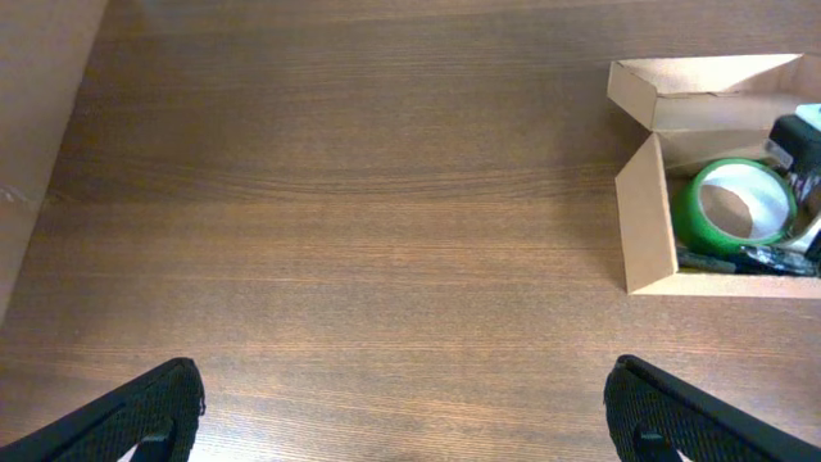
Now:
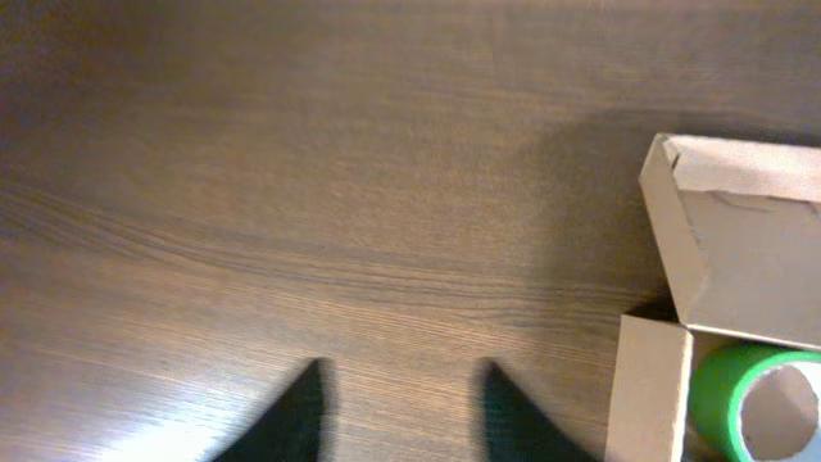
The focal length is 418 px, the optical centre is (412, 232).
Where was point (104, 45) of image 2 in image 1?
[215, 64]
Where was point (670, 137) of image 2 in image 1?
[620, 61]
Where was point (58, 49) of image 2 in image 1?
[178, 71]
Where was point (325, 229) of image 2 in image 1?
[400, 157]
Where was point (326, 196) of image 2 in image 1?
[398, 137]
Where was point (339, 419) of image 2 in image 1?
[430, 282]
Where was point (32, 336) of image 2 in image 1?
[169, 269]
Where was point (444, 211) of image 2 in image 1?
[483, 134]
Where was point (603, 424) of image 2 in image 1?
[619, 247]
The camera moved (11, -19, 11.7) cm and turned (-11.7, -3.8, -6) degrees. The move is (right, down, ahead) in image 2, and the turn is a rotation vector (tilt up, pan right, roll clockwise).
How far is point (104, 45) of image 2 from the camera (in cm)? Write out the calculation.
Match in image 1: (215, 64)
Lens distortion: small
Without the rotation = (215, 64) rotated by (11.7, 3.8, 6) degrees = (252, -60)
Disparity in x = 252 − 104 = 148 px
Pixels from centre = 252 − 412 = -160 px
Depth = (focal length × move right − pixels from centre × move ahead) / disparity = (418 × 11 − (-160) × 11.7) / 148 = (4598 − (-1872)) / 148 = 6470 / 148 = 43.7 cm
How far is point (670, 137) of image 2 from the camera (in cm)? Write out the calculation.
Match in image 1: (620, 61)
Lens distortion: small
Without the rotation = (620, 61) rotated by (11.7, 3.8, 6) degrees = (707, -30)
Disparity in y = -30 − 137 = -167 px
Pixels from centre = -30 − 232 = -262 px
Depth = (focal length × move down − pixels from centre × move ahead) / disparity = (418 × (-19) − (-262) × 11.7) / (-167) = (-7942 − (-3065.4)) / (-167) = -4876.6 / (-167) = 29.2 cm
